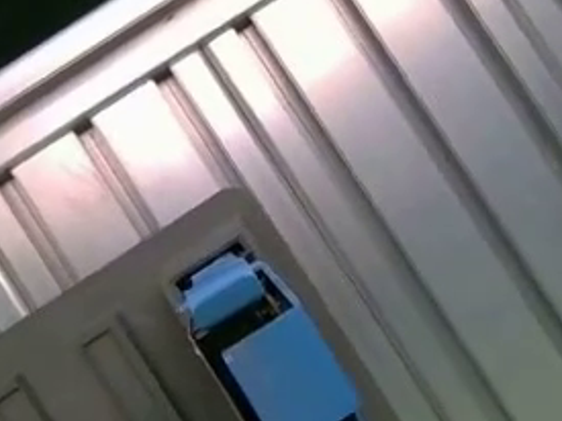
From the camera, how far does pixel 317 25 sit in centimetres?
34.2

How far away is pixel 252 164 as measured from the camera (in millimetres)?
338

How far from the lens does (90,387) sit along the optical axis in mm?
323

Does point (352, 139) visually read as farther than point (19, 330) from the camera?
Yes

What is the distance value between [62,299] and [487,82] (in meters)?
0.197

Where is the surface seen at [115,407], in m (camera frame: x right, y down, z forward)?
(-0.067, 0.079, 0.324)

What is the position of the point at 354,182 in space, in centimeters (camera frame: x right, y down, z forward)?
(3.0, -1.2, 34.3)

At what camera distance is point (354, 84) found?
34.3 centimetres

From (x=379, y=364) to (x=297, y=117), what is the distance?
0.353 ft

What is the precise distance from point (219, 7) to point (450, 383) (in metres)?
0.183

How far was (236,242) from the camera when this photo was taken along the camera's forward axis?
0.304m

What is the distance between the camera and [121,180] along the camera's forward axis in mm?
334

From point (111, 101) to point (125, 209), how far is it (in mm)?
46

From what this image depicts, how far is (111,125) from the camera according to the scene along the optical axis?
0.332 meters

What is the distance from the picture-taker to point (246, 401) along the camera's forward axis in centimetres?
18.0

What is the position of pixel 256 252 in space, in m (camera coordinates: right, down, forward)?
(-0.010, 0.017, 0.329)

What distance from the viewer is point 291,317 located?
0.181 meters

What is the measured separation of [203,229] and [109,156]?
0.166 feet

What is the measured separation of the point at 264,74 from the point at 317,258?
80 mm
